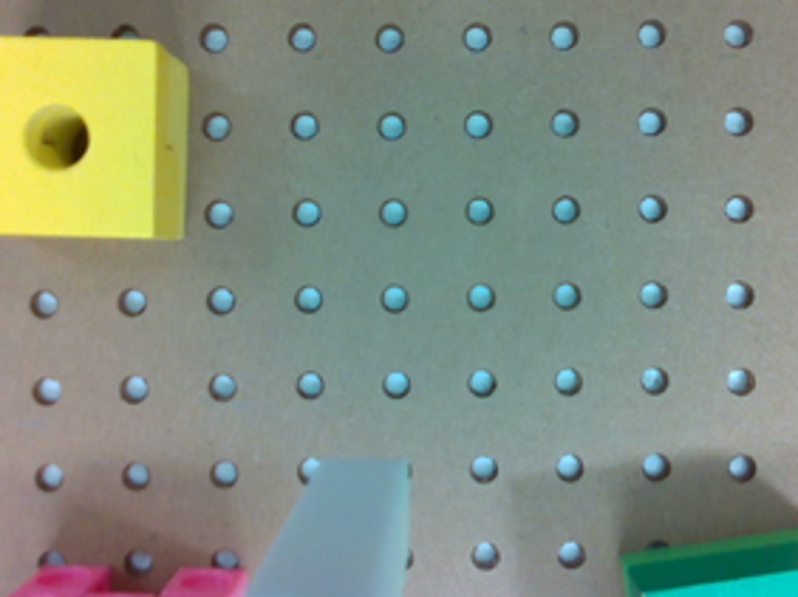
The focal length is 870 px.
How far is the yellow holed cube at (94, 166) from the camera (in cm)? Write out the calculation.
Physical size ~ 5.0 cm
Opposite edges: (94, 41), (94, 236)
Size in pixels = 236 - 41 = 195 px
Distance = focal length * physical size / size in pixels = 870 * 5.0 / 195 = 22.3 cm
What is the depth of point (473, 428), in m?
0.256
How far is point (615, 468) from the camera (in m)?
0.257
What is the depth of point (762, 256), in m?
0.256
